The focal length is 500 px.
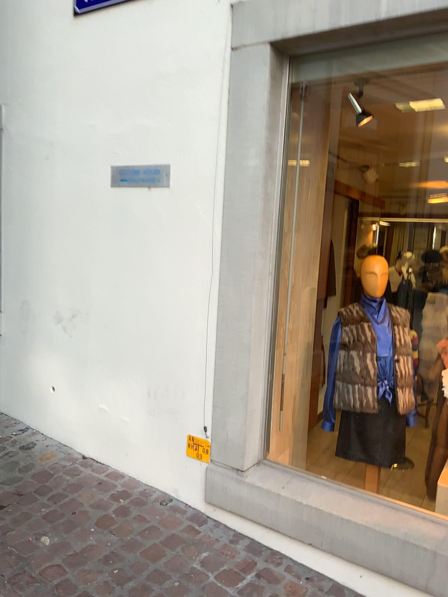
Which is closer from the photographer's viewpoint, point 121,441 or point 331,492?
point 331,492

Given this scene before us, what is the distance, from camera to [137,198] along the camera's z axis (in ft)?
8.38

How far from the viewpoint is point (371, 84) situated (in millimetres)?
2545

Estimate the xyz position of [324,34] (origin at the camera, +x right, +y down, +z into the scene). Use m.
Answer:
(0.39, -1.03, 1.96)

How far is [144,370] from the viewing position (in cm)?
261

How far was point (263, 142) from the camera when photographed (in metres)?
2.15

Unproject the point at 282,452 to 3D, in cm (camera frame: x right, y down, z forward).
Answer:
(30, 80, 256)

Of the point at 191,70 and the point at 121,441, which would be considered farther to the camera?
the point at 121,441

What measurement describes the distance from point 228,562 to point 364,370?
113 centimetres

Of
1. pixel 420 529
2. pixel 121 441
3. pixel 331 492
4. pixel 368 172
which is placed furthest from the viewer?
pixel 368 172

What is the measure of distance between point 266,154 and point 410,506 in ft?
5.29

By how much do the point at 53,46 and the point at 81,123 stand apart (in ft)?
1.61

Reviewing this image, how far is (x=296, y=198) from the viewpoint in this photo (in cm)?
257

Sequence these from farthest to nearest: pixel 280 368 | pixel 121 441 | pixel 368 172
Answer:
pixel 368 172 → pixel 121 441 → pixel 280 368

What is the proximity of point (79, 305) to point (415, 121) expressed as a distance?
2.55 m

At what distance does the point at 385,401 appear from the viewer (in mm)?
2586

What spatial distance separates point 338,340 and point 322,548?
1031mm

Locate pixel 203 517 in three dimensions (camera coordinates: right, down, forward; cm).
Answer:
(-11, 106, 238)

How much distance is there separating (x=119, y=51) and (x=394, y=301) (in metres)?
2.91

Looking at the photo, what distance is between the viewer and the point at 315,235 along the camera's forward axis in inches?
111

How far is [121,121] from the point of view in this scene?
257cm

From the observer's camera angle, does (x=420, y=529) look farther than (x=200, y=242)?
No

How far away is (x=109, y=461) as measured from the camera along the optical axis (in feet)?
9.10
